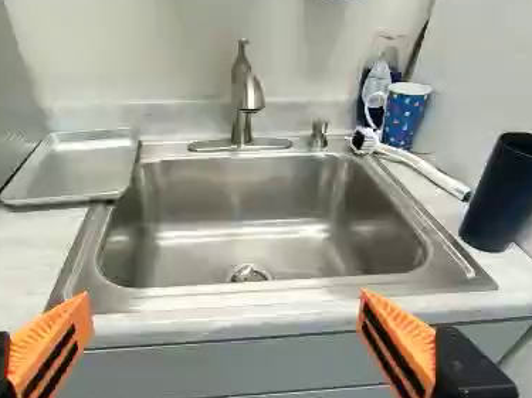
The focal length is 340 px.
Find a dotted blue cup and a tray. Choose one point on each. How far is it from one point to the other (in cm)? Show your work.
Dotted blue cup: pixel (406, 119), depth ≈ 73.5 cm
Tray: pixel (70, 169), depth ≈ 74.4 cm
Offset in the image plane ≈ 74.8 cm
Depth offset = 74.4 - 73.5 = 0.9 cm
Total distance = sqrt(offset in the image plane^2 + depth offset^2) = sqrt(74.8^2 + 0.9^2) = 74.8 cm
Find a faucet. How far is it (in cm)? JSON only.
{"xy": [243, 102], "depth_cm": 57.3}
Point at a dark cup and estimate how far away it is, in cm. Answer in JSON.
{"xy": [518, 191], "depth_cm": 45.7}
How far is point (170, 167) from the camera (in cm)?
79.1
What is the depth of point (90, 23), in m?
0.737
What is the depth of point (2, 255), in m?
0.531
